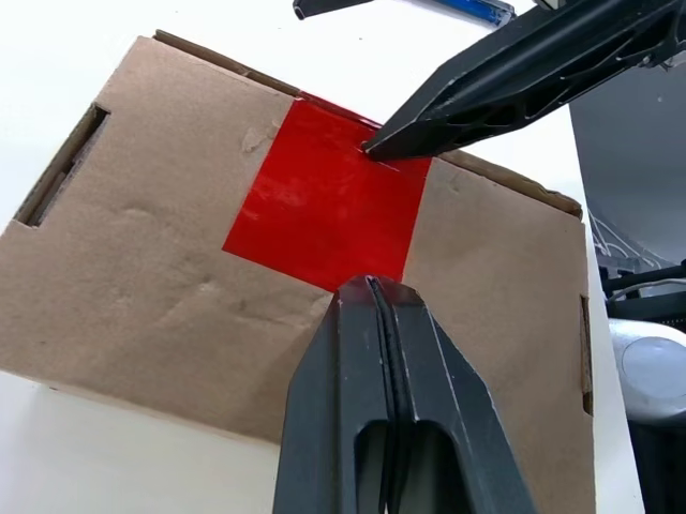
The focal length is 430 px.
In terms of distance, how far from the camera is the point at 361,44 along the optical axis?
0.222 meters

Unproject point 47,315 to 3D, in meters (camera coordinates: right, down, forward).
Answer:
(-0.059, 0.012, 0.085)

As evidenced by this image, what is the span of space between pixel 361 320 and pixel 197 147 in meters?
0.067

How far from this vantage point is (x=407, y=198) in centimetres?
11.9

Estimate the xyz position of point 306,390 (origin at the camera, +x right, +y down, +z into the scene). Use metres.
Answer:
(-0.005, 0.019, 0.061)

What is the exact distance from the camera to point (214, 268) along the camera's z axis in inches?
3.83

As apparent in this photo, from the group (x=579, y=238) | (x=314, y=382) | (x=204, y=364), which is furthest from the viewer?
(x=579, y=238)

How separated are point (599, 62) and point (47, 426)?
6.97 inches

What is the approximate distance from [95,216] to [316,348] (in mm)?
62

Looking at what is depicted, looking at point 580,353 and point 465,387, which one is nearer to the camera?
point 465,387

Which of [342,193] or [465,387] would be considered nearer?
[465,387]

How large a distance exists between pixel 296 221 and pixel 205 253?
0.024 meters

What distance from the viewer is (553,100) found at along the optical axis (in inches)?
4.36

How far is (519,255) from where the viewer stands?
0.123 m

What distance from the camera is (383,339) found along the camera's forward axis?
0.220 ft

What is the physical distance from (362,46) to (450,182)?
13.4 centimetres

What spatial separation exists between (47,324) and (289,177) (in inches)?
2.49

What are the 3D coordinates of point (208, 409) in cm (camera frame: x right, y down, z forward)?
(-2.7, 3.1, 8.6)

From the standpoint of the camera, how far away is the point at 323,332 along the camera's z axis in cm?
7.4

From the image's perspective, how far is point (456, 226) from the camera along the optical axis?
12.0cm

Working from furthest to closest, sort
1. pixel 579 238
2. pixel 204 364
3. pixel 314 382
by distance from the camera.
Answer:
1. pixel 579 238
2. pixel 204 364
3. pixel 314 382

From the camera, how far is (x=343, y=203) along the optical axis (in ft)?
0.372

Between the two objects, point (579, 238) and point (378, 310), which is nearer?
point (378, 310)
